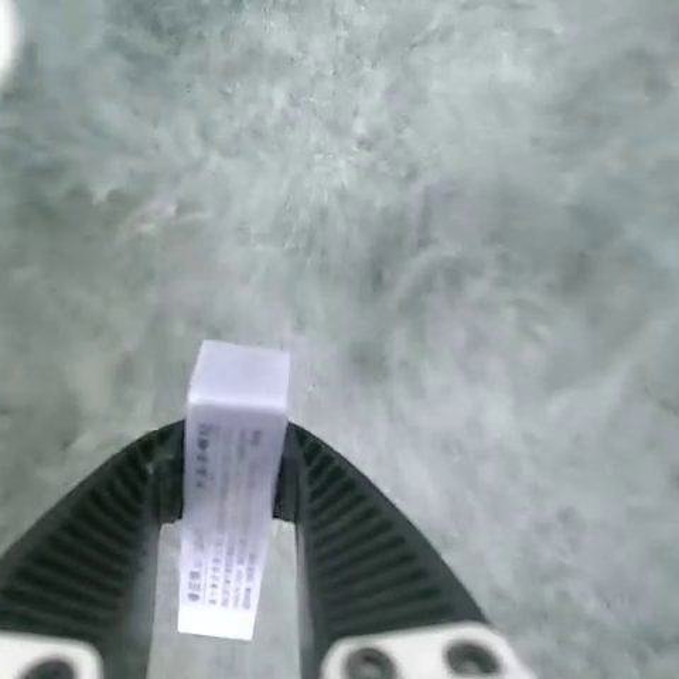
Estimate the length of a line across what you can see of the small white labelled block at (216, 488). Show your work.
Actual span: about 1.8 cm
Endpoints: (184, 485), (274, 496)
Apparent span = sqrt((274 - 184)^2 + (496 - 485)^2) = 91 px
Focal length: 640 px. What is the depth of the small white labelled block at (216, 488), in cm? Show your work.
Distance = focal length * actual span / apparent span = 640 * 1.8 / 91 = 12.7 cm
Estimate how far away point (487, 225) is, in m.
0.18
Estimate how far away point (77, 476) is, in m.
0.21
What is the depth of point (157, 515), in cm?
11.4
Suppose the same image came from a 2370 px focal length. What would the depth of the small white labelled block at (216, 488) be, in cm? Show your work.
Distance = focal length * actual span / apparent span = 2370 * 1.8 / 91 = 46.9 cm
